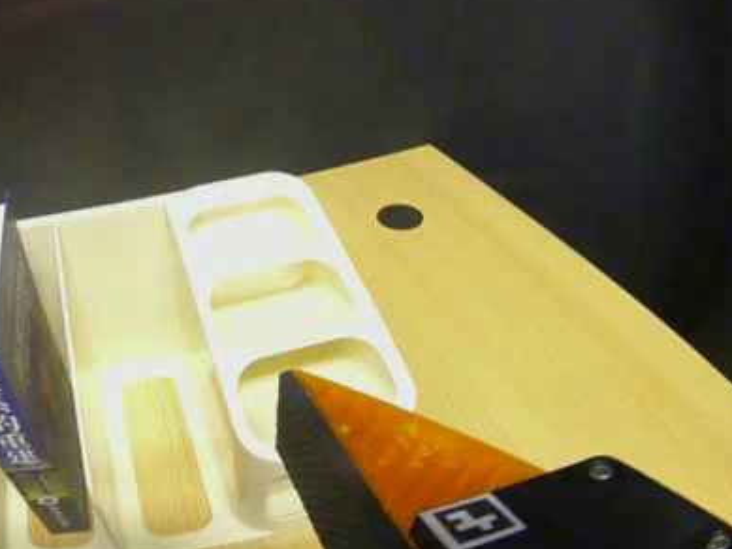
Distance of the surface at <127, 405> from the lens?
0.462 metres
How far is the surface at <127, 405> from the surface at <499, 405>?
0.306 metres
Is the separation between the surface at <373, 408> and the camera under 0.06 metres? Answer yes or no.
no
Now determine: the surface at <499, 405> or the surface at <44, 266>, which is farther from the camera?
the surface at <499, 405>
